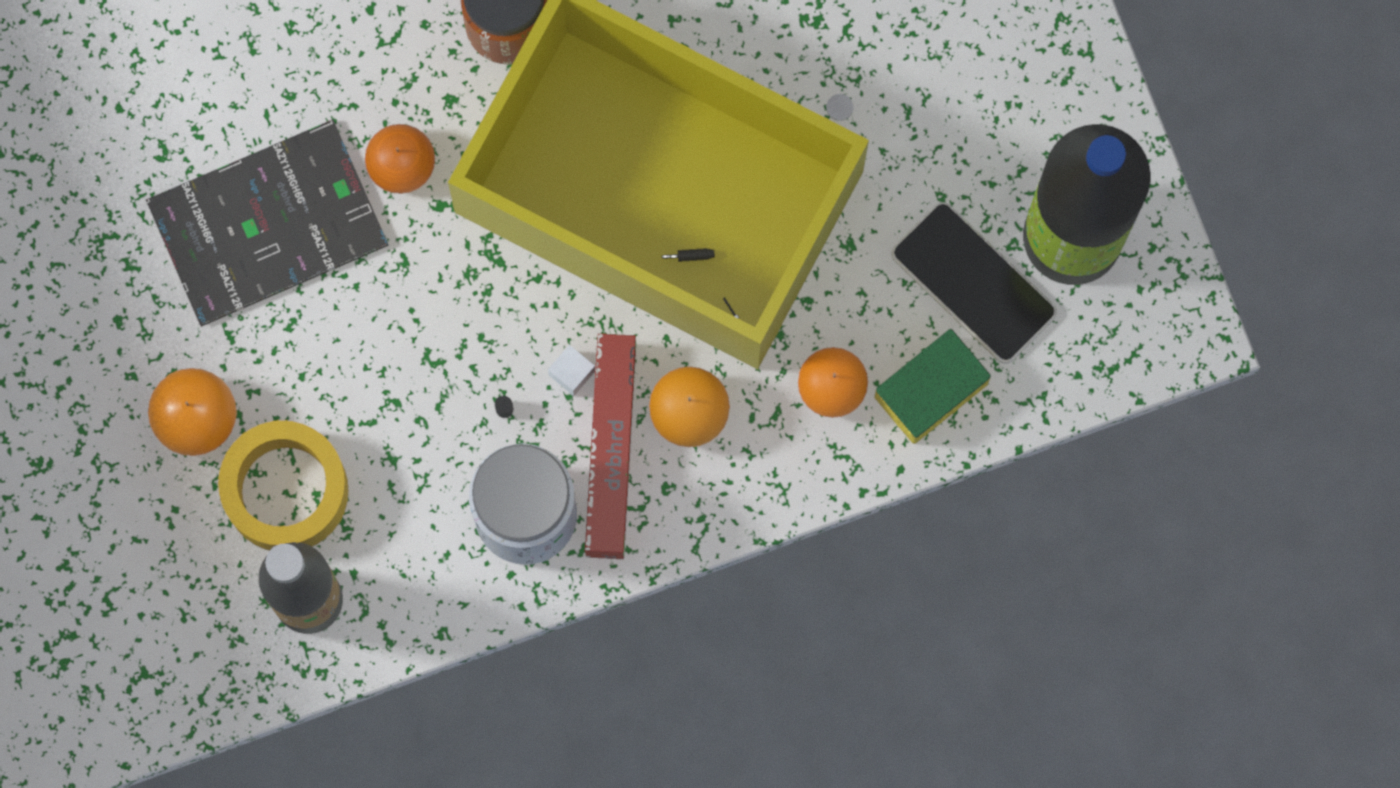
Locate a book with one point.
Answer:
(266, 222)

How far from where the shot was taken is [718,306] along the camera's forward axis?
379.6cm

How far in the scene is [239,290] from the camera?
378.9 centimetres

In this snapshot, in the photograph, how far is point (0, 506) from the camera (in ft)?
12.353

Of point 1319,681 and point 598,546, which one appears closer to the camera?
point 598,546

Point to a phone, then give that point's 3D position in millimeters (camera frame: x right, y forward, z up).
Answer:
(974,282), at (240, 3795, 97)

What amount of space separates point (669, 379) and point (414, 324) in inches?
9.32

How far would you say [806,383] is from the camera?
3739 millimetres

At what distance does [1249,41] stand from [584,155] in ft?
3.866

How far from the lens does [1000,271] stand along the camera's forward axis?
149.48 inches

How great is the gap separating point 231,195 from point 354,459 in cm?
25.7

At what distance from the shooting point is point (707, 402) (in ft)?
12.207

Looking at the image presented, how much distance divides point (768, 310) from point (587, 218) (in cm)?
22.2

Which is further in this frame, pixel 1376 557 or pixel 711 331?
pixel 1376 557

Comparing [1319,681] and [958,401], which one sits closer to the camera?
[958,401]

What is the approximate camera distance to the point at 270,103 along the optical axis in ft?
12.566

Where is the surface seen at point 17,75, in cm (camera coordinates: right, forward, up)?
(-60.2, 383.4, 28.1)

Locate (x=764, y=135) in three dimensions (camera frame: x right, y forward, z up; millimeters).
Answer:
(57, 3823, 227)

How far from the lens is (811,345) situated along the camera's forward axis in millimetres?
3793
